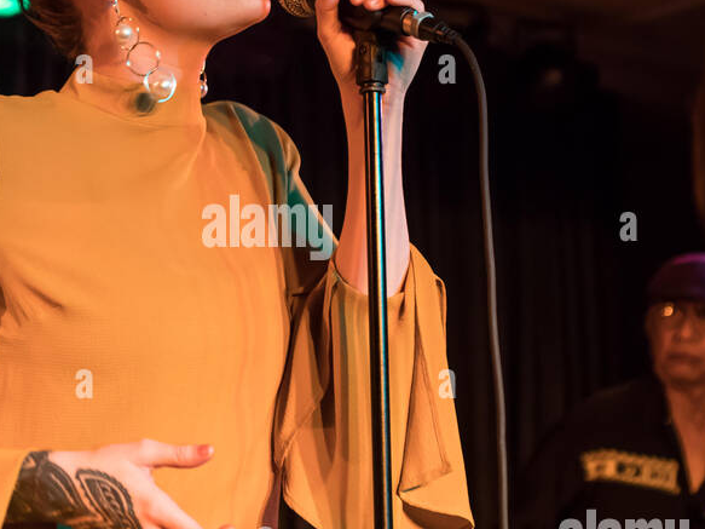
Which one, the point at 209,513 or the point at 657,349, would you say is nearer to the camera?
the point at 209,513

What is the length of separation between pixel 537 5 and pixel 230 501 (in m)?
2.57

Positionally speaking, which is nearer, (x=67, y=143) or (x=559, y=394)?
(x=67, y=143)

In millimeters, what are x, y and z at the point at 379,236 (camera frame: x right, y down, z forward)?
(26, -28, 1379)

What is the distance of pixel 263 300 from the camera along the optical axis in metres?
1.51

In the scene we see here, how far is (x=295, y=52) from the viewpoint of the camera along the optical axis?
313 cm

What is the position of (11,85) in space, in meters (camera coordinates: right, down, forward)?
(-0.88, -0.46, 3.50)

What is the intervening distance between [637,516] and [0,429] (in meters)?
2.22

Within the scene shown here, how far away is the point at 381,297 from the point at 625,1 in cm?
268

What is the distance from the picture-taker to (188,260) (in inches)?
58.5

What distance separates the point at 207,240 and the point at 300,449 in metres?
0.26

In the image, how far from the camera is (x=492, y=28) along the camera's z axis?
149 inches

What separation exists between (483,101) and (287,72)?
180 cm

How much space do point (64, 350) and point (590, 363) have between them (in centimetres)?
273

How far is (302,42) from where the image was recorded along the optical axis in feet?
10.3

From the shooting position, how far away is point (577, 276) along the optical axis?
399 centimetres

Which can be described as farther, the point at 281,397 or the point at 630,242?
the point at 630,242

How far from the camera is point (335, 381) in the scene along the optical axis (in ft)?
5.05

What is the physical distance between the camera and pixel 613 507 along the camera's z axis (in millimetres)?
3317

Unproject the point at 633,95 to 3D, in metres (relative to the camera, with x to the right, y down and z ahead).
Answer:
(0.80, -0.48, 3.99)

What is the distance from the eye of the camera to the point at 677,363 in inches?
141
